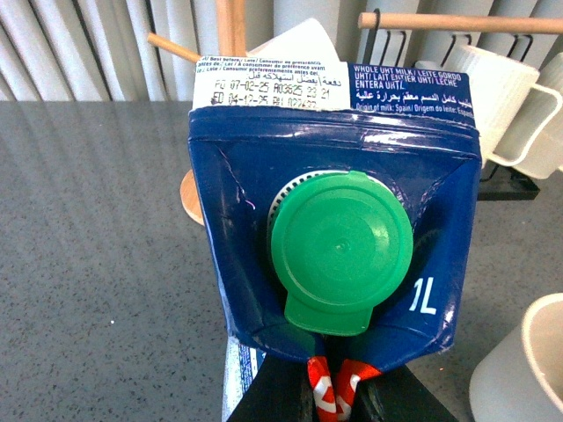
Is the green cap at x=340, y=243 down or up from the small white cup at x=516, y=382, going by the image?
(A) up (B) down
-> (A) up
Which way must the small white cup move to reach the green cap at x=340, y=243, left or right?
(A) left (B) right
-> (A) left
In comparison to the small white cup, how is the green cap at x=340, y=243 placed relative to the camera: farther or closer?
(A) farther (B) closer
-> (B) closer
Does the green cap at x=340, y=243 measure wider than 7 centimetres?
(A) No (B) Yes
-> (A) No
